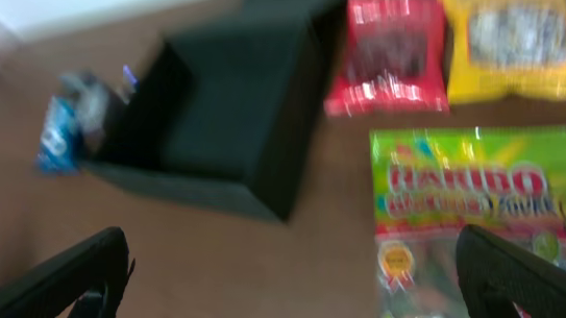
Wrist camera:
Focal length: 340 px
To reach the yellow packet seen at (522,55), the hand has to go right.
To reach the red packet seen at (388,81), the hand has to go right.
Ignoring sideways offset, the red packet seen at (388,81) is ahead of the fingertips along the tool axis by 22.9 centimetres.
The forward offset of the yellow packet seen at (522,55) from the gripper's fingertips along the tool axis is 20.8 centimetres.
